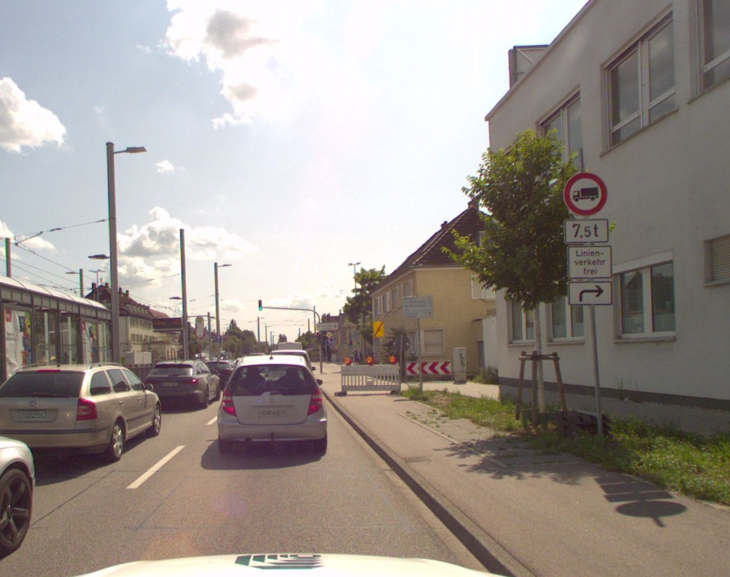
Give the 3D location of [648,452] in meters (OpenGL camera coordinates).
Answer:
(3.14, -1.88, -6.49)

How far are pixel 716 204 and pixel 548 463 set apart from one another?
7.36 m

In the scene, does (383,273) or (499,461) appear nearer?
(499,461)

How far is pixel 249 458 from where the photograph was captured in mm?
7534

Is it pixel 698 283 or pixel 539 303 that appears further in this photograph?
pixel 698 283

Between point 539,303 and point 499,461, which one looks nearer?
point 499,461

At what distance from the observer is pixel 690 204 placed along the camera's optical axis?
39.9 feet

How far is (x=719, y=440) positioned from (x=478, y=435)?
302cm

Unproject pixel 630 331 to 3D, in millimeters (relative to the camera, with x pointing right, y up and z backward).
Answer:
(6205, -1115, -14068)

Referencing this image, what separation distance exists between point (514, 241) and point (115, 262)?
13.5m

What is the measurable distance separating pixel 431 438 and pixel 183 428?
547 cm

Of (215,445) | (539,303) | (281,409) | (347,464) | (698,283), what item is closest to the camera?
(347,464)

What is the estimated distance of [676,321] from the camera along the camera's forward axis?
12.2 m

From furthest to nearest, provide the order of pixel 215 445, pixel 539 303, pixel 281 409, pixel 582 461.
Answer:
pixel 539 303 > pixel 215 445 > pixel 281 409 > pixel 582 461

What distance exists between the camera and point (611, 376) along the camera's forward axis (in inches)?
567

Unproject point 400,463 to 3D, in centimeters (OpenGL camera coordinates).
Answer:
(42, -226, -683)

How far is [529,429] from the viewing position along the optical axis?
9175mm

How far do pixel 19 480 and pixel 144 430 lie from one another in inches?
234

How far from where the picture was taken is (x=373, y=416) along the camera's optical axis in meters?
12.1

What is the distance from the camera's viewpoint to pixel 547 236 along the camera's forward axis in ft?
33.4

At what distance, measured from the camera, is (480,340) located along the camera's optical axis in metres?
29.5

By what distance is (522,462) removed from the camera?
6.69 meters

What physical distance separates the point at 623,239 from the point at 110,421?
40.6 ft
